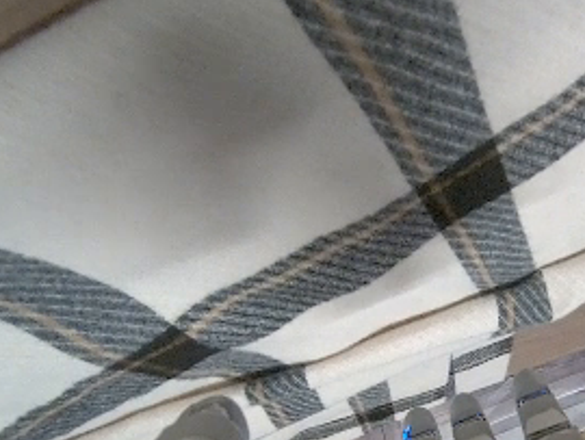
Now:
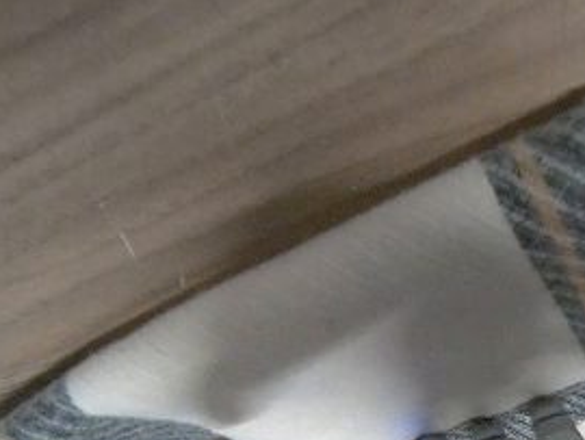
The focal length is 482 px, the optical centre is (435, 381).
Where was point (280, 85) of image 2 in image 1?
out of view
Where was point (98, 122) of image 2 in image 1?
out of view
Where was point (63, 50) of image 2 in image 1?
out of view
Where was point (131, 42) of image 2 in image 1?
out of view
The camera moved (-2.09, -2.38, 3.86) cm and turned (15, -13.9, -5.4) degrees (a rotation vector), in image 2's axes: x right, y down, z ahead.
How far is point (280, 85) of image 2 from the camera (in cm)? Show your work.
In image 1: out of view, so can't triangulate
Estimated depth: about 8.4 cm
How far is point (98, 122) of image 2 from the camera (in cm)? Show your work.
In image 1: out of view, so can't triangulate
Estimated depth: about 8.4 cm
